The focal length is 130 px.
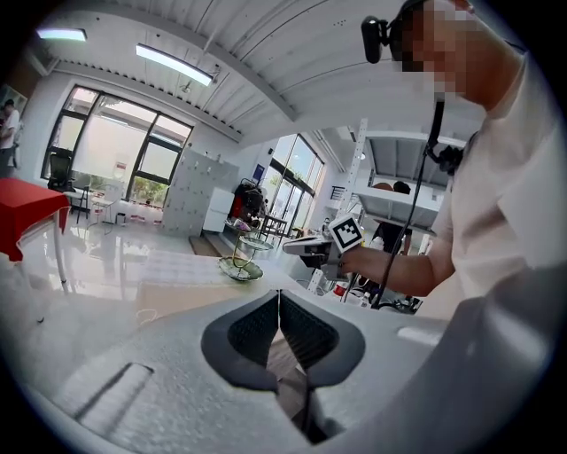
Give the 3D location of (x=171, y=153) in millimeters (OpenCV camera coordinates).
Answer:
(-2626, -1713, 2453)

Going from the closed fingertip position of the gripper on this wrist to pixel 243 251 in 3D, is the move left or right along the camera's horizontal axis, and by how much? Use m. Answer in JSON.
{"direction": "left", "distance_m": 0.786}

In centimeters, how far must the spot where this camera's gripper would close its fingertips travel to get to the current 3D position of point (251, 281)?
61.9

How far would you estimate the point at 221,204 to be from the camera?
2.971 m

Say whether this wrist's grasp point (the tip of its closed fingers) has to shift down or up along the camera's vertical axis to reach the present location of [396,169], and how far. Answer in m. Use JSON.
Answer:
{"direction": "up", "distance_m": 0.550}

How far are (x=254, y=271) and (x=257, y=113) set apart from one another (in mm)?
2918

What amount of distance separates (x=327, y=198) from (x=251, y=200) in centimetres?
473.9

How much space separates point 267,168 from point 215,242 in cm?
280.4

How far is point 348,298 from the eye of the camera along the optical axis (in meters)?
1.004

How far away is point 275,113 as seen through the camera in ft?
6.755

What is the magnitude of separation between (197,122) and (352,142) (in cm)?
564.0

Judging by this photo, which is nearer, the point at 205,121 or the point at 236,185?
the point at 205,121

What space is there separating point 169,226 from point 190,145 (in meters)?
1.776

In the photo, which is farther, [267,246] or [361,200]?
[361,200]

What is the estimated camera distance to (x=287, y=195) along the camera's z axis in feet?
17.861

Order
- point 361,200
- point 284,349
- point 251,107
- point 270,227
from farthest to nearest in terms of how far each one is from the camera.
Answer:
point 270,227
point 251,107
point 361,200
point 284,349

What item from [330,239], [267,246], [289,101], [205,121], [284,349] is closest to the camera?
[330,239]

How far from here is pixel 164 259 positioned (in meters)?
0.511

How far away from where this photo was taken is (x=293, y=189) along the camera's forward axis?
555.8 centimetres

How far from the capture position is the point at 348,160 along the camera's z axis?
619.0cm

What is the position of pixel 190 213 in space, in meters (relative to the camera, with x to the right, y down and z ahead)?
(-1.982, -0.260, 2.590)

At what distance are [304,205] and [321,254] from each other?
612.9 centimetres

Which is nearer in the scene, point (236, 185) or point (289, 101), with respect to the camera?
point (289, 101)

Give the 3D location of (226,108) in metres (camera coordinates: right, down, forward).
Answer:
(-1.143, -2.441, 2.161)

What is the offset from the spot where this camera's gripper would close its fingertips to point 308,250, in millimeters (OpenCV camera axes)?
(58, 7, 202)

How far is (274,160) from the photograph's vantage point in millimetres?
4515

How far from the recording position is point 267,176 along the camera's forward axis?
4543mm
